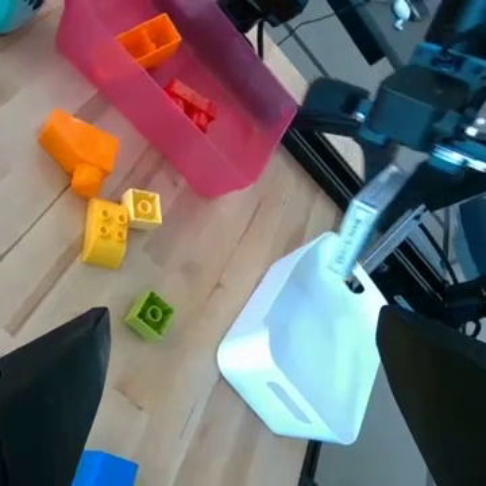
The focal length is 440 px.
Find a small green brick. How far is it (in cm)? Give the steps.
Pixel: (149, 317)
Endpoints: (137, 334), (163, 301)
Size in pixels = sqrt((163 - 137)^2 + (334 - 301)^2) = 42 px
True size ≈ 3.7 cm
Depth = focal length * true size / size in pixels = 440 * 3.7 / 42 = 38.8 cm
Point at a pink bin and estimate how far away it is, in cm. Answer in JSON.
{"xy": [219, 157], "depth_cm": 43.4}
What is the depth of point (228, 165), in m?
0.437
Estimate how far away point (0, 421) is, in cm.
6.0
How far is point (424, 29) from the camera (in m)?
1.068
